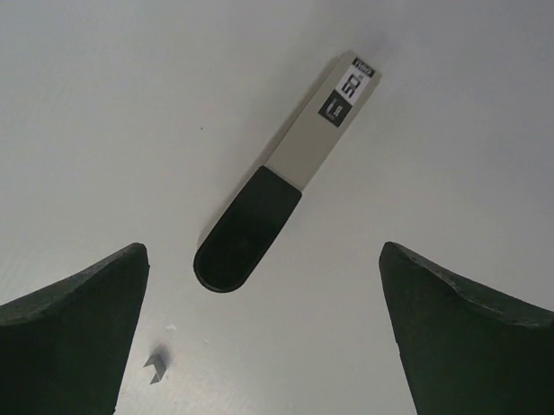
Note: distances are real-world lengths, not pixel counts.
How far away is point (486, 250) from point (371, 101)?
0.397 feet

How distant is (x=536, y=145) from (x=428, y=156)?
0.069 metres

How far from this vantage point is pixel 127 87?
0.237m

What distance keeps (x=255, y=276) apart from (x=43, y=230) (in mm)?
141

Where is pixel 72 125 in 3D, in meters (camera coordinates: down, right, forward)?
(-0.052, -0.129, 0.239)

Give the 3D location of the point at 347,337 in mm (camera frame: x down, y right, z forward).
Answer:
(86, 46, 256)

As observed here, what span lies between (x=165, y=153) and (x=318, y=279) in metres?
0.127

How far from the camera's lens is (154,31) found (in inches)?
9.20

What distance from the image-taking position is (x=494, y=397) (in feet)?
0.254

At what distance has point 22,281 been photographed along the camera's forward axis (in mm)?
248

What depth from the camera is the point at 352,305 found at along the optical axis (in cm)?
25.4

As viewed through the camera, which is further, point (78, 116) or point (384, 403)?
point (384, 403)

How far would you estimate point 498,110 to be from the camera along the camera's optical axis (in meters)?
0.243

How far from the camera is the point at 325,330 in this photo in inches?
10.06

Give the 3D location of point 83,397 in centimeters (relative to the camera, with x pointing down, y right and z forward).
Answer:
(4.7, -4.8, 9.5)

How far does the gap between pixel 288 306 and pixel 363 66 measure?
0.153m

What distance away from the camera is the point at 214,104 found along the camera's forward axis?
0.785ft

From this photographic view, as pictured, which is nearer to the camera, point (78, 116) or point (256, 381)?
point (78, 116)

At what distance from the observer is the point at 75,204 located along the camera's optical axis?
0.244 m

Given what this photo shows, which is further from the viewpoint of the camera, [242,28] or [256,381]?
[256,381]

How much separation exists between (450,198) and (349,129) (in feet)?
0.257
